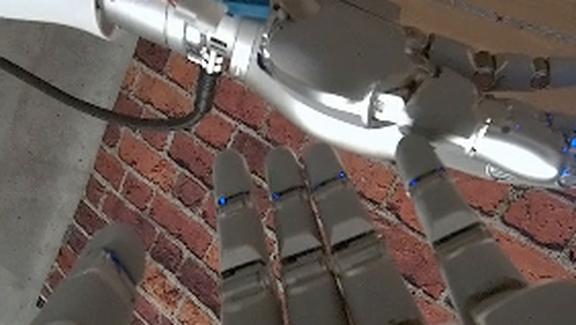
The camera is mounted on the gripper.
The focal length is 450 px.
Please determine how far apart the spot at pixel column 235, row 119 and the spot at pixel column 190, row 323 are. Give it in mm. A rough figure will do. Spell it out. Four hundred millimetres.
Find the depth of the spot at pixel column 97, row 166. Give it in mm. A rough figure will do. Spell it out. One thousand one hundred four millimetres.
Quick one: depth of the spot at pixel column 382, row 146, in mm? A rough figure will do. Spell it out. Two hundred thirty-three millimetres.
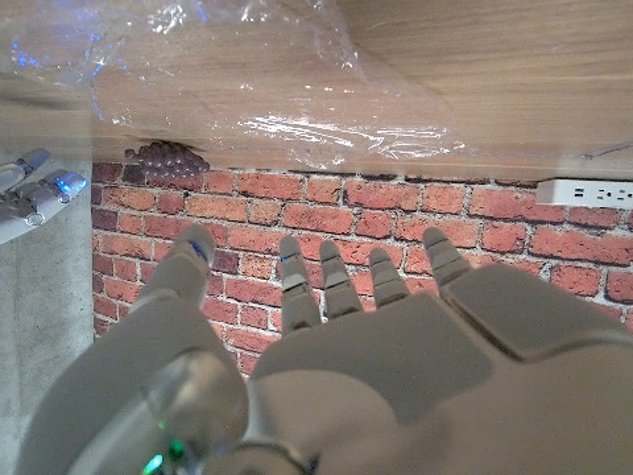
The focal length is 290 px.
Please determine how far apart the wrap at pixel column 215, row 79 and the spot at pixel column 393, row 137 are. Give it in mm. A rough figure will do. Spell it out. Two hundred twenty millimetres.
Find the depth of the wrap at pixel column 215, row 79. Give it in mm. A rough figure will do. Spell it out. Two hundred thirty millimetres.
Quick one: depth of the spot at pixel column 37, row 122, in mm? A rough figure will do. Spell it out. Four hundred seven millimetres.
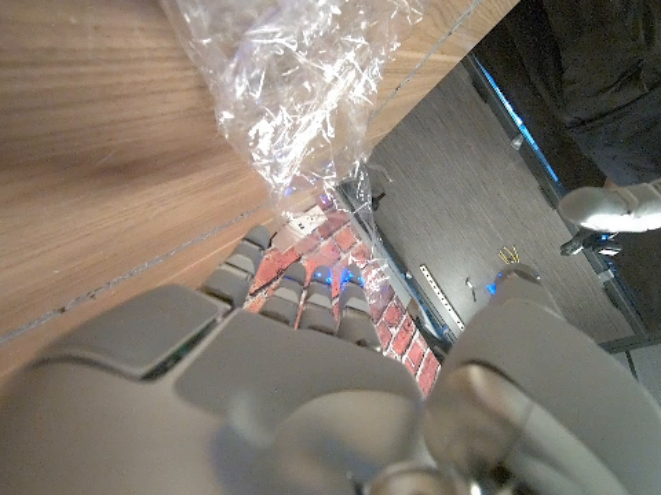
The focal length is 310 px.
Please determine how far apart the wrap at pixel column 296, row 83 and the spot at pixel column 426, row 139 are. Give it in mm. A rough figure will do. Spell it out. One thousand eight hundred thirty-six millimetres.
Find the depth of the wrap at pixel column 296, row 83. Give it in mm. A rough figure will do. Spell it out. One hundred fifty-one millimetres.
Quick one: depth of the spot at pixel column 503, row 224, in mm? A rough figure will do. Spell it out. One thousand seven hundred fifty-six millimetres.
